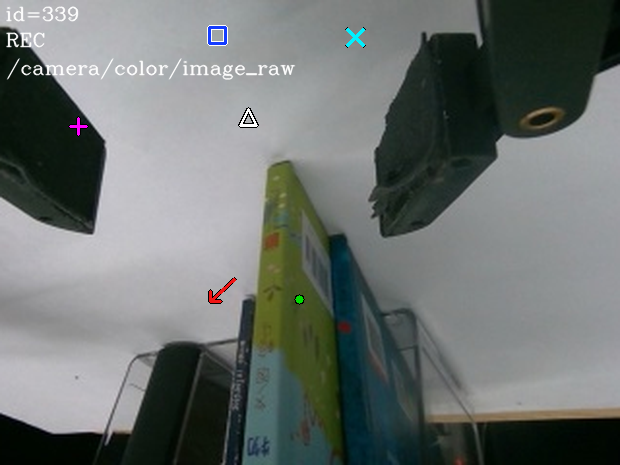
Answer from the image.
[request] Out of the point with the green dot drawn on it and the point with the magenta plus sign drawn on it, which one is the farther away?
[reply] point with the green dot drawn on it
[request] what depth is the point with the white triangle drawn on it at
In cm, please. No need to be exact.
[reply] 16
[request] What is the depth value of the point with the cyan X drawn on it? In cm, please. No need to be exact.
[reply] 13
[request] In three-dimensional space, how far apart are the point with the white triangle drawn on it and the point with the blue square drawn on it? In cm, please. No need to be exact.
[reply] 3
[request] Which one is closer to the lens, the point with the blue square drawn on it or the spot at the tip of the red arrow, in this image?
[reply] point with the blue square drawn on it
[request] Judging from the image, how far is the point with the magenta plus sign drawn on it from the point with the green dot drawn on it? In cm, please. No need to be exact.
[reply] 8
